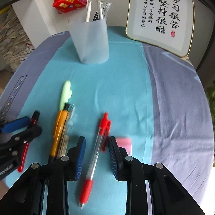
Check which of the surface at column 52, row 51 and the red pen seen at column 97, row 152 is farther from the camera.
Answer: The surface at column 52, row 51
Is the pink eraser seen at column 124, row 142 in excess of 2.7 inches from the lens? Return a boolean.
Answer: True
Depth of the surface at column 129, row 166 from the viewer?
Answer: 2.7 inches
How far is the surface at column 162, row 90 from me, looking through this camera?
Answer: 6.2 inches
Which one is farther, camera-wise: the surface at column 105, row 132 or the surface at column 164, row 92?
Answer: The surface at column 164, row 92
